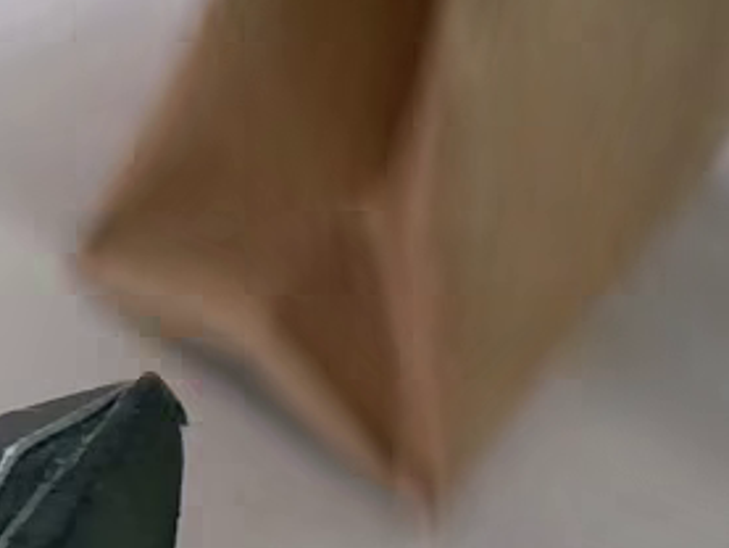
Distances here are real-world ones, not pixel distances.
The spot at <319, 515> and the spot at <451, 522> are 2.6 centimeters apart.
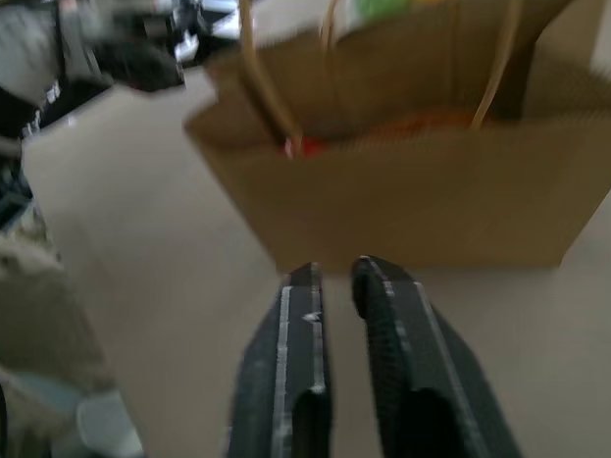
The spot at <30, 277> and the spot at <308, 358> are 103.2 centimeters apart.
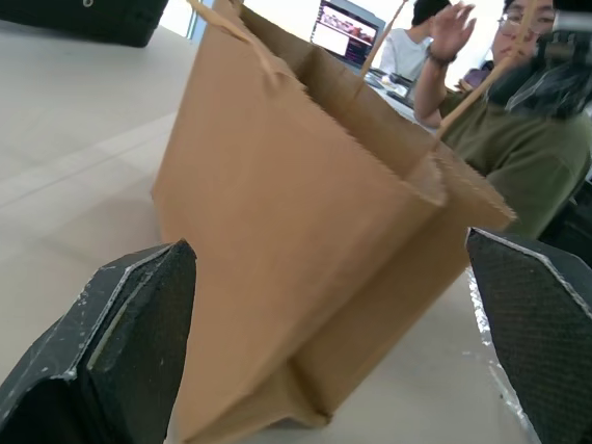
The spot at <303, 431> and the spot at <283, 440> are 1.4 centimeters apart.
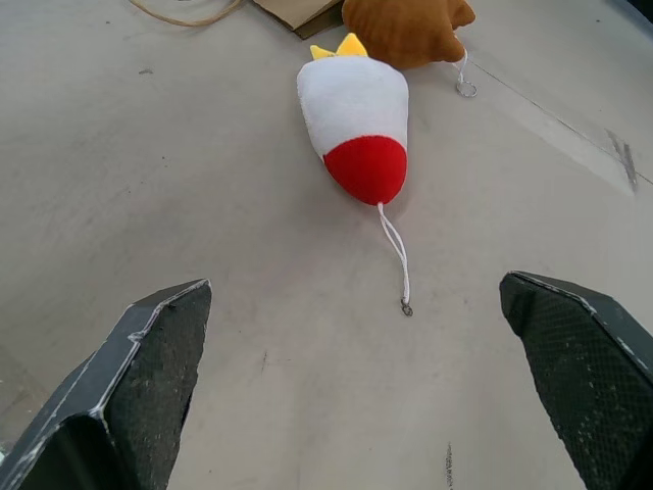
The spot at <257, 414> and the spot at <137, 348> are 12.8 centimeters apart.
